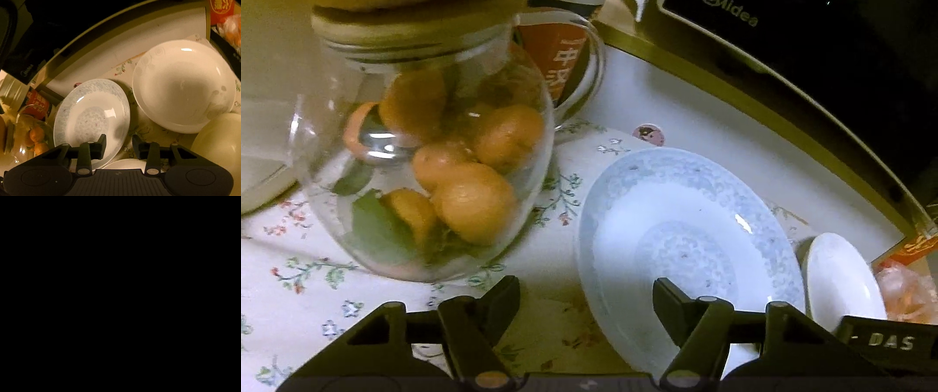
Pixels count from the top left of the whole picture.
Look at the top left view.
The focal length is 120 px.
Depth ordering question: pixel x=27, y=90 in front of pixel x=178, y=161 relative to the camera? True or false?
False
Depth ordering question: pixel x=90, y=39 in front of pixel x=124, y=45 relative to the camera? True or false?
True
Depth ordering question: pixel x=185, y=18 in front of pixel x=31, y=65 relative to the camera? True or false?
False
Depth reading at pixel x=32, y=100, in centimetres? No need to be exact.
Estimated at 23cm.
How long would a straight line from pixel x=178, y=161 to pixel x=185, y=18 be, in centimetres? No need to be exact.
The distance is about 33cm.
